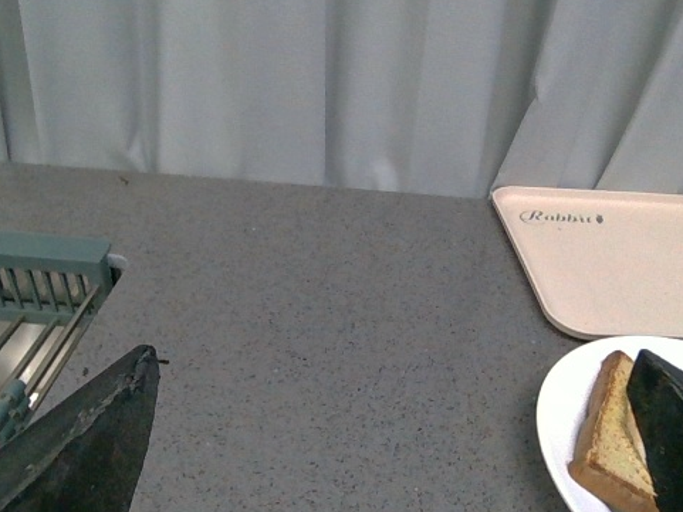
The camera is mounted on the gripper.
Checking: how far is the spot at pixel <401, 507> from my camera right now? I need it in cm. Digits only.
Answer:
34.0
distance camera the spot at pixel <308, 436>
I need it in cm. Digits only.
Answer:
37.9
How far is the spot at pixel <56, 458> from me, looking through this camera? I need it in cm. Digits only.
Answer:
6.9
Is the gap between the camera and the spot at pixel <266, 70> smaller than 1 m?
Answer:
yep
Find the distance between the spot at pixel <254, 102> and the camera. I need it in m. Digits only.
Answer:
0.642
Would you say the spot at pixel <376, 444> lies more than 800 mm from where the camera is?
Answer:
nope
